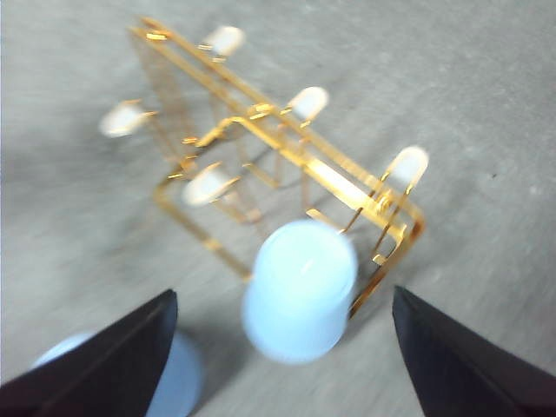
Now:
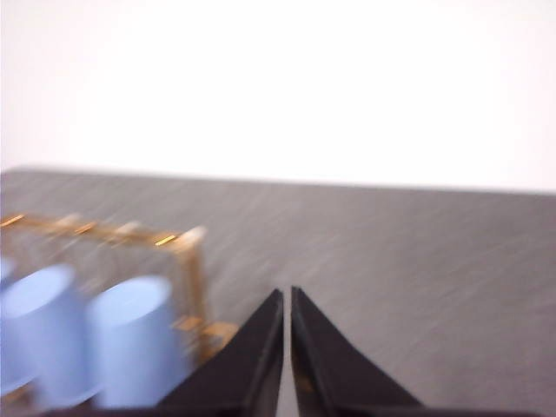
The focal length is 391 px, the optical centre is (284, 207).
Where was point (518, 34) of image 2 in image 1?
out of view
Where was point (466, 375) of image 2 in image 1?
out of view
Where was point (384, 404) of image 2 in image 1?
on the gripper
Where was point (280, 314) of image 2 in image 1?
on the gripper
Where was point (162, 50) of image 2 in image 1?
out of view
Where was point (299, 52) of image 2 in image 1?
out of view
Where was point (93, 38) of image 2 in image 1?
out of view
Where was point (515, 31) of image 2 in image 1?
out of view
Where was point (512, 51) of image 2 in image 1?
out of view
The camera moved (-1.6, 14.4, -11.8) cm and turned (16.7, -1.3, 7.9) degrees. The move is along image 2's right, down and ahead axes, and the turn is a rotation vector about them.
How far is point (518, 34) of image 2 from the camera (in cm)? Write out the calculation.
Match in image 1: out of view, so can't triangulate
Estimated depth ≈ 57.3 cm
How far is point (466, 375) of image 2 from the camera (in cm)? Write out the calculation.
Match in image 1: out of view, so can't triangulate
Estimated depth ≈ 33.6 cm
